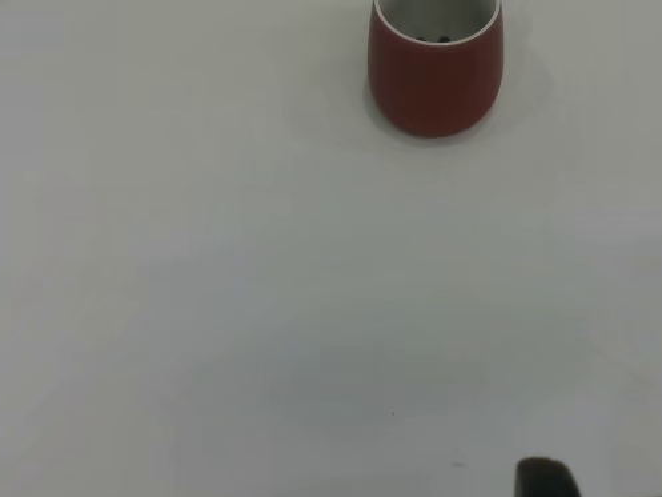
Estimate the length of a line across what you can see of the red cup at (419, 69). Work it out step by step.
Actual size ~ 8.9 cm
Edges: (368, 69), (502, 69)
Size in the image = 502 - 368 = 134 px
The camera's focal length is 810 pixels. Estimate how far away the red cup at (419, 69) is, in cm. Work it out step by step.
Depth = focal length * actual size / size in the image = 810 * 8.9 / 134 = 53.8 cm
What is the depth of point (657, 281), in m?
0.508
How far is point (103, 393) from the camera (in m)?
0.484
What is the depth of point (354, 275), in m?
0.513
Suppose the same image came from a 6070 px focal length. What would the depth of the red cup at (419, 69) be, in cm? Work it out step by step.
Depth = focal length * actual size / size in the image = 6070 * 8.9 / 134 = 403.2 cm
